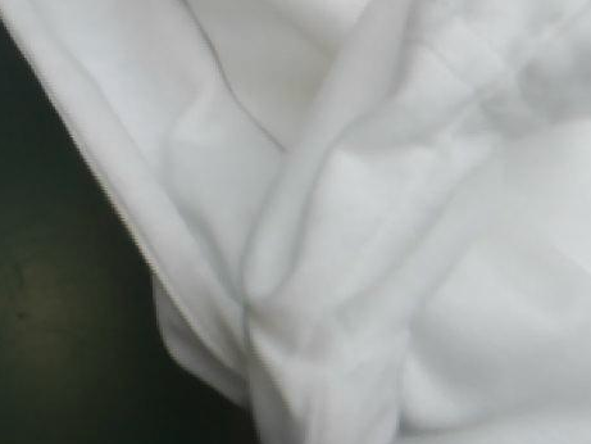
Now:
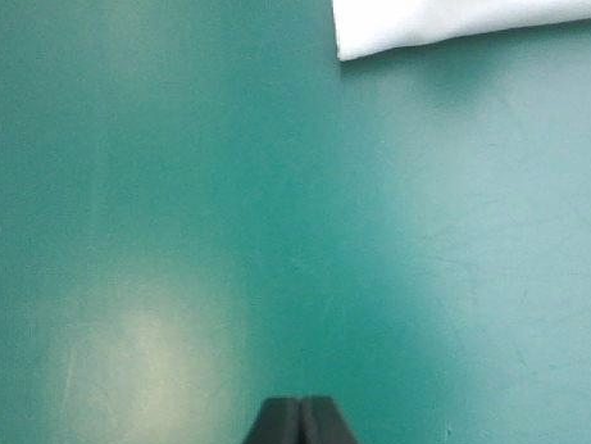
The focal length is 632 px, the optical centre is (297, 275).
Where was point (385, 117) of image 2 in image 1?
out of view
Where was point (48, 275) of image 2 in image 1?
out of view
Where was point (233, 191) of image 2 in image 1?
out of view
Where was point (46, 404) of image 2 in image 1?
out of view
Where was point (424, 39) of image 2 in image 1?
out of view
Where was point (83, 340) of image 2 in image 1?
out of view
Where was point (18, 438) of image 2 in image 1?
out of view
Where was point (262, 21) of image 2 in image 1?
out of view
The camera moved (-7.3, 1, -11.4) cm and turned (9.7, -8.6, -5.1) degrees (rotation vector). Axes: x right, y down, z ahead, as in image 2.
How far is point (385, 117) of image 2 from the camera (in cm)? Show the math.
Same point in image 1: out of view, so can't triangulate
Estimated depth ≈ 29.7 cm
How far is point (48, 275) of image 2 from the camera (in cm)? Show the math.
Same point in image 1: out of view, so can't triangulate
Estimated depth ≈ 32.8 cm
